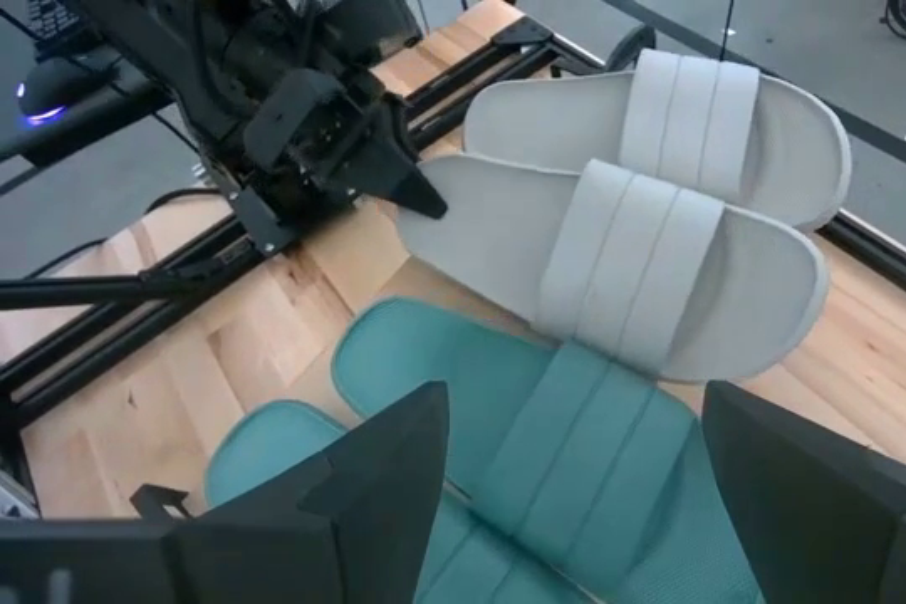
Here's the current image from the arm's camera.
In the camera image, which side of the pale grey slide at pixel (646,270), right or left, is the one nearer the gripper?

Left.

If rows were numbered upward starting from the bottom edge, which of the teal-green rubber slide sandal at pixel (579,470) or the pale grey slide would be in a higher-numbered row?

The pale grey slide.

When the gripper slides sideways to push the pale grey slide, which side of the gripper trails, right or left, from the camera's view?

Left.

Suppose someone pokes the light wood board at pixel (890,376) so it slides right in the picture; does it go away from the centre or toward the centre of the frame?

Away from the centre.

